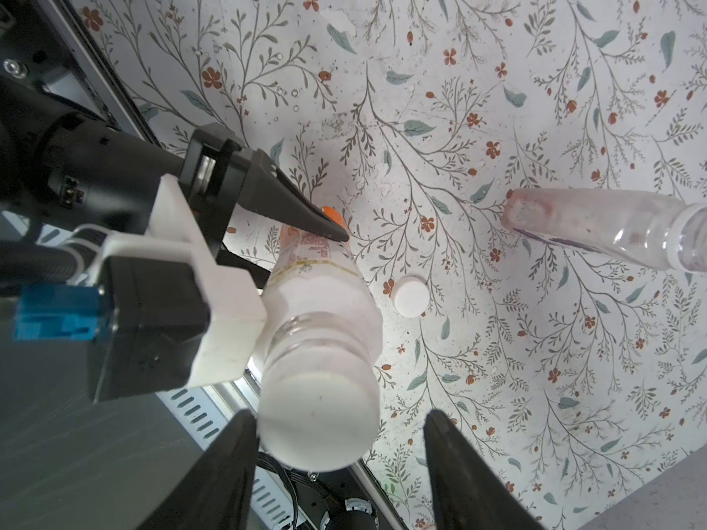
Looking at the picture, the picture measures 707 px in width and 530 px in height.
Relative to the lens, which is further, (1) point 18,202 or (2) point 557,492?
(2) point 557,492

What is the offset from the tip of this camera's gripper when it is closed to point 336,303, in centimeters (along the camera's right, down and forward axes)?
(-0.3, -3.5, 2.4)

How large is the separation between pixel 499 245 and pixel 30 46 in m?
0.441

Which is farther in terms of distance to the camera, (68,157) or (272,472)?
(272,472)

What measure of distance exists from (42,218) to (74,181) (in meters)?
0.027

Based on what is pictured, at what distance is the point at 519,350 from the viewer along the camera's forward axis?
0.372 meters

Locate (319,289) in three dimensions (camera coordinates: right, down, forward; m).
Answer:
(-0.014, 0.009, 0.121)

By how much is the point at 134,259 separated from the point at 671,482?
702 mm

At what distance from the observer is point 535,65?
0.972 feet

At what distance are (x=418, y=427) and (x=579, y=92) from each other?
1.263ft

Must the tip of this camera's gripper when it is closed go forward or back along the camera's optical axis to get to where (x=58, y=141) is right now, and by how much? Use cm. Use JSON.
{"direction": "forward", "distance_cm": 3.6}

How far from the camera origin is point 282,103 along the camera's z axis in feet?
0.850

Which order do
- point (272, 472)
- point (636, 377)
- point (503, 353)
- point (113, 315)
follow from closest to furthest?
point (113, 315), point (272, 472), point (503, 353), point (636, 377)

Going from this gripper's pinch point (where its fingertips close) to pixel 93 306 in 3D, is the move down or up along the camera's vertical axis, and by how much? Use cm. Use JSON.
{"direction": "up", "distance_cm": 3.7}

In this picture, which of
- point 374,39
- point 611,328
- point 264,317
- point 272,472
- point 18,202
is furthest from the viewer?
point 611,328

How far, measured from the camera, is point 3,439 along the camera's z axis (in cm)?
27.5

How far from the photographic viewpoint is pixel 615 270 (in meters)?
0.372

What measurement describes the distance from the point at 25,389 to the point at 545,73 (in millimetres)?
580

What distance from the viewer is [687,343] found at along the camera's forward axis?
42.3 cm

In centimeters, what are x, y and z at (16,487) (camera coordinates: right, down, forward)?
(-34.2, 21.0, 28.8)

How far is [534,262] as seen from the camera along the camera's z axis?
0.348 meters

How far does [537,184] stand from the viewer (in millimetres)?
327

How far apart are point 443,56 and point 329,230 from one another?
0.213 m

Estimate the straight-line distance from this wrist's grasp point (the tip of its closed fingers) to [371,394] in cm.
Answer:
1.4

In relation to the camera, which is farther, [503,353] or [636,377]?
[636,377]

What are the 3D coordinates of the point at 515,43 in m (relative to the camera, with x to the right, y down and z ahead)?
(0.155, -0.199, 0.288)

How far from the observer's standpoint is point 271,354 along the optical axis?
0.340 feet
